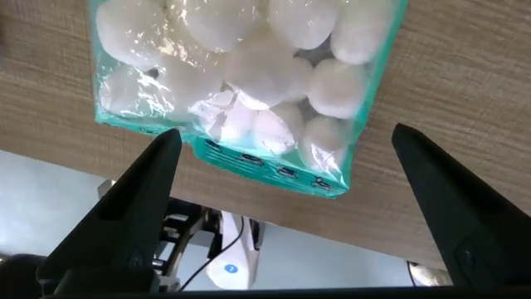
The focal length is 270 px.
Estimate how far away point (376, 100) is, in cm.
14.3
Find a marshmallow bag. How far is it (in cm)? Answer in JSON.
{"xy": [251, 73], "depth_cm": 10.2}
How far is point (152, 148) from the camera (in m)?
0.10
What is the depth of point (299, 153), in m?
0.13
